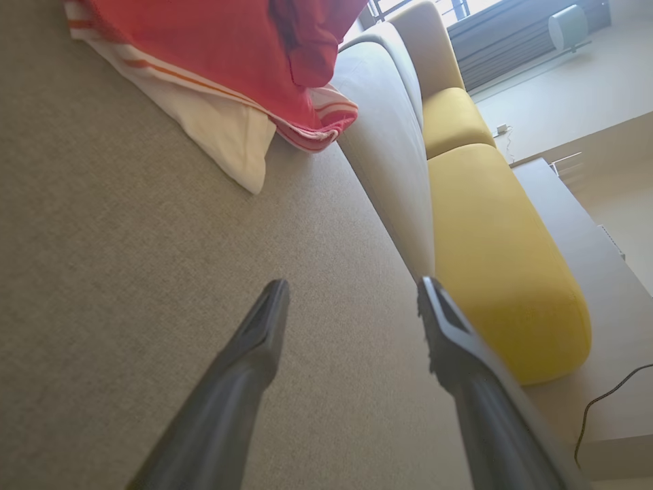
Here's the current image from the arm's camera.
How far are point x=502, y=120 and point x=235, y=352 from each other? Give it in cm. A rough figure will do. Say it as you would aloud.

Two hundred fifty-two centimetres

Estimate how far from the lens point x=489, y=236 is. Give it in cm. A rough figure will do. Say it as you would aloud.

Ninety-three centimetres

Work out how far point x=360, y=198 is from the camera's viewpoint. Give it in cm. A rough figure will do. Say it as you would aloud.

Forty-two centimetres

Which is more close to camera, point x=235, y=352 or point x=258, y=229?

Point x=235, y=352

